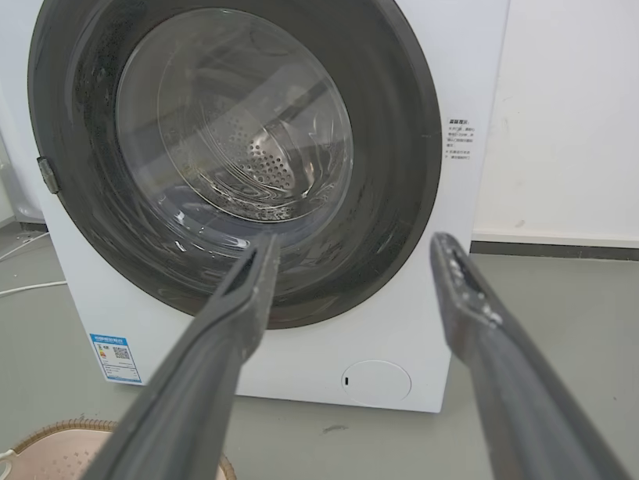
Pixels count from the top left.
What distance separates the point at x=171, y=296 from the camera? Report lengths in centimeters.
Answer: 56 centimeters.
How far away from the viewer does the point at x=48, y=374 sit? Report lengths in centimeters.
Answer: 82 centimeters.
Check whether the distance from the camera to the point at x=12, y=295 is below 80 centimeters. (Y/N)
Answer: N.
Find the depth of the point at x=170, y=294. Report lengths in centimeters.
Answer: 56 centimeters.
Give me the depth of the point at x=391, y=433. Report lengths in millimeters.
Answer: 657 millimeters.
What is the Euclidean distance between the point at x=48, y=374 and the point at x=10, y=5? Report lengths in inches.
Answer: 27 inches.
